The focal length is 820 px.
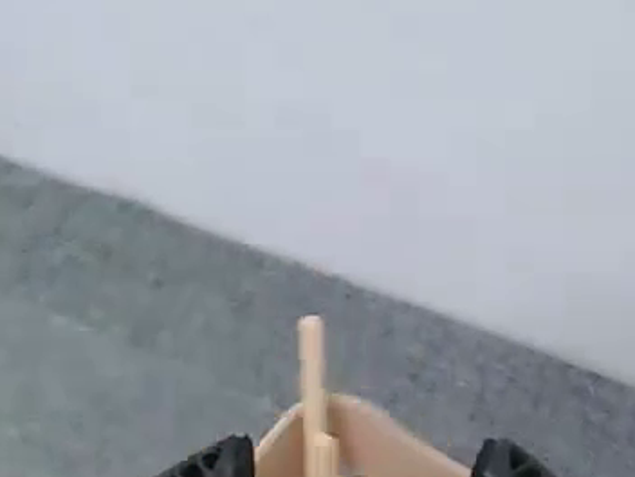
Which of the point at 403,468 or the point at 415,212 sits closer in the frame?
the point at 403,468

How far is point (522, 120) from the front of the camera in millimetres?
351

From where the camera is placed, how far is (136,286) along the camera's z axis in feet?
1.430

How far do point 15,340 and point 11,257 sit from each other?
6.0 cm

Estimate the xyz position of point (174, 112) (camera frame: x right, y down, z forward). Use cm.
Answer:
(-7.5, -6.5, 43.0)

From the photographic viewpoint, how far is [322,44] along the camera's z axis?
0.369m

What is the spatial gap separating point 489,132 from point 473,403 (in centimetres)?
12.9

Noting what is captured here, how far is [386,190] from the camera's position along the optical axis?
0.405m

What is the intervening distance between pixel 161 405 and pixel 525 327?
188 mm

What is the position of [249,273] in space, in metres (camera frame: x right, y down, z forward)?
(-0.037, 0.019, 0.446)

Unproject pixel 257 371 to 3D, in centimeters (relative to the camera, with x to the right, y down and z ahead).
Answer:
(-3.0, 6.5, 39.9)

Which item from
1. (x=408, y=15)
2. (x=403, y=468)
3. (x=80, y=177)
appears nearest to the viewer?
(x=403, y=468)

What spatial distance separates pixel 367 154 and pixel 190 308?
12.2 centimetres

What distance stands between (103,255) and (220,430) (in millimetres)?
133

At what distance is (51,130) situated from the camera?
0.477 m

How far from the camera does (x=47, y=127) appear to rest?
475mm

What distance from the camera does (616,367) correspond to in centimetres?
41.6

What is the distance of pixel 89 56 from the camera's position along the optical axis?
1.407ft

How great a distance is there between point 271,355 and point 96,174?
165mm

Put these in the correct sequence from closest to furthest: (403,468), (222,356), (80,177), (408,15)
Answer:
1. (403,468)
2. (408,15)
3. (222,356)
4. (80,177)

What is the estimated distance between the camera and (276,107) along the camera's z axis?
1.317 feet

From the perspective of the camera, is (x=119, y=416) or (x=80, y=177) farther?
(x=80, y=177)

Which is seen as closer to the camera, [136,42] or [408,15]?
[408,15]
